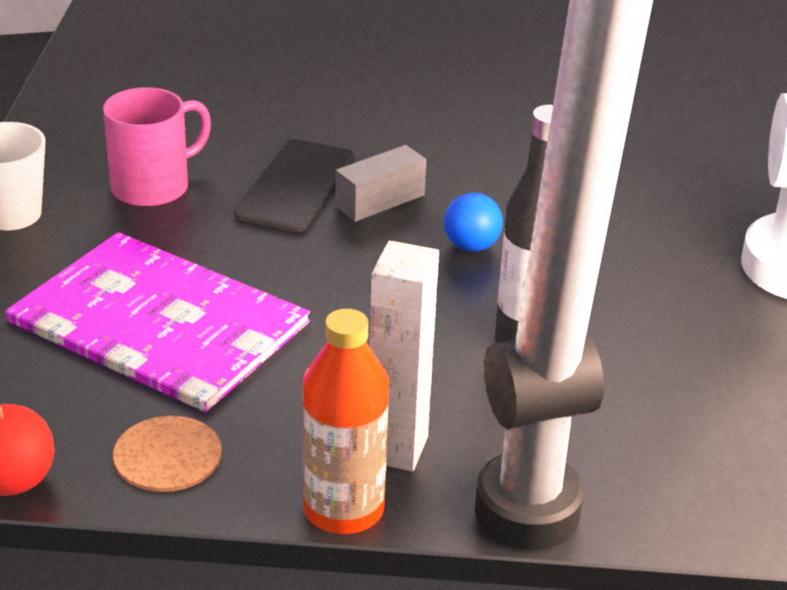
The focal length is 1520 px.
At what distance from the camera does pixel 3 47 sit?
3807 mm

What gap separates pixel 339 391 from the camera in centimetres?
108.6

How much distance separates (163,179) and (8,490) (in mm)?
448

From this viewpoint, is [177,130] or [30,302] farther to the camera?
[177,130]

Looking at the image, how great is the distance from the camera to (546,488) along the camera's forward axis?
1.137 m

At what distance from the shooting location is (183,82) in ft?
5.696

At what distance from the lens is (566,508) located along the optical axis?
114.3 cm

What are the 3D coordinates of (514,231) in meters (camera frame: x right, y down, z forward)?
(0.102, -0.053, 1.277)

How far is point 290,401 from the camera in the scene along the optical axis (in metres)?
1.286

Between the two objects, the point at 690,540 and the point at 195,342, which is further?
the point at 195,342

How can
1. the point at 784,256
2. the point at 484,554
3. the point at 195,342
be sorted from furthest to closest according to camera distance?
1. the point at 784,256
2. the point at 195,342
3. the point at 484,554

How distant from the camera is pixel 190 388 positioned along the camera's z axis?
1280mm

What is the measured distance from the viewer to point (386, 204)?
152.9 centimetres

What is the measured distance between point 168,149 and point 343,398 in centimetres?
50.1

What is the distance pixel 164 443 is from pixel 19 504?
0.411 ft

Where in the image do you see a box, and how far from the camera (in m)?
[405,343], 1.147 m

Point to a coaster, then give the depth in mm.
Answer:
(167, 453), 1223 mm

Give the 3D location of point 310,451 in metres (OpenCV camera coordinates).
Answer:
(-0.062, 0.117, 1.129)

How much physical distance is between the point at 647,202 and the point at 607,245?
0.310 feet
